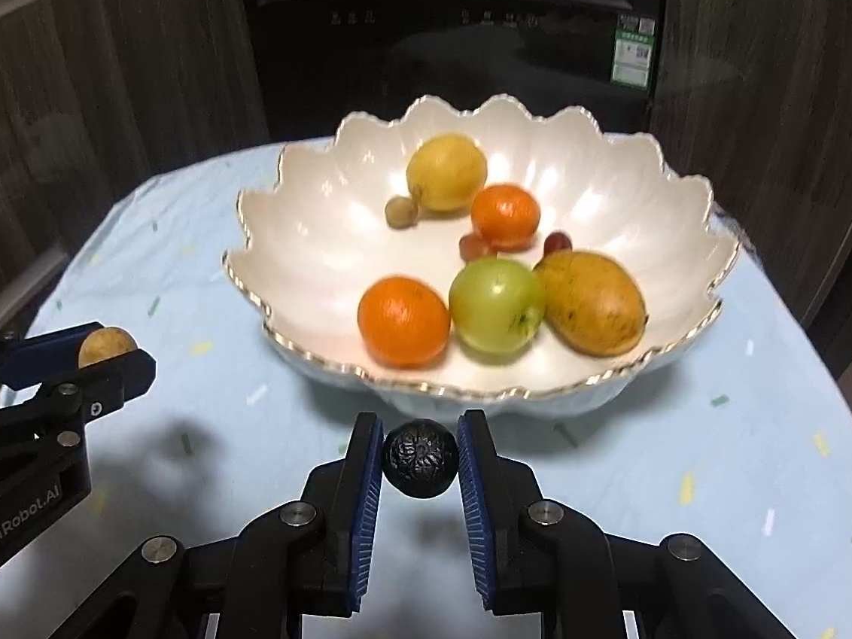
1. Which is more close to camera, the built-in oven or the green apple?
green apple
2. I'd like to know which is nearer the camera: the light blue patterned cloth or the lemon.
light blue patterned cloth
3. Give me the width of the lemon, please. In cm, please. Digits only.
5.6
4. What's the straight distance from the mango at column 591, row 301 over to the light blue patterned cloth at column 750, row 448 (cm)? Digits only.
11.6
5. Which sits in front relative to the camera, the mango or the white scalloped bowl?
mango
